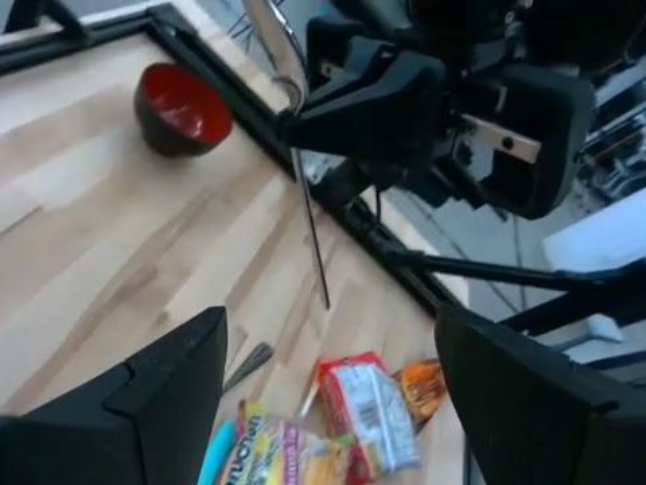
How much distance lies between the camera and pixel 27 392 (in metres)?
0.298

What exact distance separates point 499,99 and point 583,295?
1.823ft

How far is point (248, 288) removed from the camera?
1.631ft

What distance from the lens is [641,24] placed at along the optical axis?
217 millimetres

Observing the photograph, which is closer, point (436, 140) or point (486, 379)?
point (486, 379)

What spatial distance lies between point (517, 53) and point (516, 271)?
491 millimetres

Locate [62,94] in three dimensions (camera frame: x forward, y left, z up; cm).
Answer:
(45.0, 28.2, 15.9)

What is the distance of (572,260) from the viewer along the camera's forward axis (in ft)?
13.756

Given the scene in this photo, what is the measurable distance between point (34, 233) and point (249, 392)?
246mm

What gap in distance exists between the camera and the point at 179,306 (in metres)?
0.422

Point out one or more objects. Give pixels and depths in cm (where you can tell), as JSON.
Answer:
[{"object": "thin handle", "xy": [314, 243]}, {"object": "red bowl", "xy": [182, 111], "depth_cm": 52.3}]

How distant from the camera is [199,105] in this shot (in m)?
0.528

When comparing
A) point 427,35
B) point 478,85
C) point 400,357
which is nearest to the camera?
point 478,85

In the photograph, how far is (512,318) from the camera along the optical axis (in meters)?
0.727

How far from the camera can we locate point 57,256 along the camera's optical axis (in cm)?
36.2

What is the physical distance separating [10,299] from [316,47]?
298 millimetres

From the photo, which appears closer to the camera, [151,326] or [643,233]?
[151,326]

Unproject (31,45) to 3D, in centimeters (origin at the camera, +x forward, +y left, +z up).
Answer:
(43.9, 30.9, 20.9)
